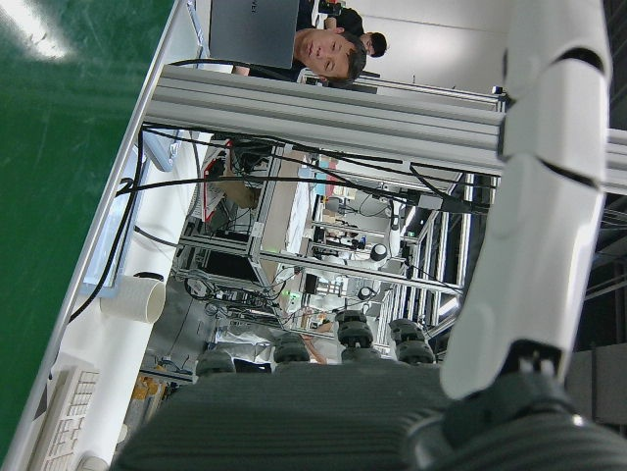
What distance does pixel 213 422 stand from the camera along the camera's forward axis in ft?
0.268

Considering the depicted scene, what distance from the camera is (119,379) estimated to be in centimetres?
97.7

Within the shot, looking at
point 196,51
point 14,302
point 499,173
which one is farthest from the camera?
point 196,51

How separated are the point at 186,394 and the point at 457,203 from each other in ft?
1.456

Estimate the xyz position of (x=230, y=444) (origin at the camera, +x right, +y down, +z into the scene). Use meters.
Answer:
(-0.014, 0.035, 0.076)

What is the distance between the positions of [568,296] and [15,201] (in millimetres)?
240

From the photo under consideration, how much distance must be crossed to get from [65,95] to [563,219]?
25.7cm

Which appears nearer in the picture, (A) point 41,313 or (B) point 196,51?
(A) point 41,313

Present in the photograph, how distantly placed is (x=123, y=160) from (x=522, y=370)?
0.313 m

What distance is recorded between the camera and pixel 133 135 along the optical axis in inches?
13.07

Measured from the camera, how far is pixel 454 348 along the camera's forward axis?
0.266 ft

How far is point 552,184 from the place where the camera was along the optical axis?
0.074m

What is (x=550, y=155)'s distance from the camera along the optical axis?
75 millimetres

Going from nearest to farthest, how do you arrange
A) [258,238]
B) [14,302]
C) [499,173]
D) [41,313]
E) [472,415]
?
[472,415]
[14,302]
[41,313]
[499,173]
[258,238]

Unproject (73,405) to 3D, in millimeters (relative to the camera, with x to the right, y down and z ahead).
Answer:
(-410, 284, 771)

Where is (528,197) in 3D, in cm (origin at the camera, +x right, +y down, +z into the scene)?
(3.5, -0.7, 7.5)

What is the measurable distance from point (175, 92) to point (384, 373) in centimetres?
46.3

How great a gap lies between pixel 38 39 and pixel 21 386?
0.598ft

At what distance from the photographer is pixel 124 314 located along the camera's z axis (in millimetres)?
849

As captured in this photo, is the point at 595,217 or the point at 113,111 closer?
the point at 595,217

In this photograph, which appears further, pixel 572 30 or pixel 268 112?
pixel 268 112

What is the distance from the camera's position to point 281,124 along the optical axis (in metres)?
0.479

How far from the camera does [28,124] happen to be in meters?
0.221
